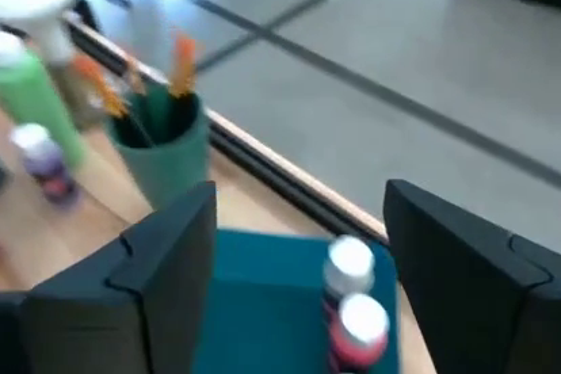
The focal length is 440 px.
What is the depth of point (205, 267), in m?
0.091
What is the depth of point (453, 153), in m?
1.584
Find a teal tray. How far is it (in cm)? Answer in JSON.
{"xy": [263, 327], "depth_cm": 36.7}
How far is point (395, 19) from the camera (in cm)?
222.4
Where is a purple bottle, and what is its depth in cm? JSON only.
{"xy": [31, 138], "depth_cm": 39.3}
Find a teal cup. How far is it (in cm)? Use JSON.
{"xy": [157, 136], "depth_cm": 41.8}
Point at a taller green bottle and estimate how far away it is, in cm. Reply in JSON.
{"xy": [19, 81], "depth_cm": 40.1}
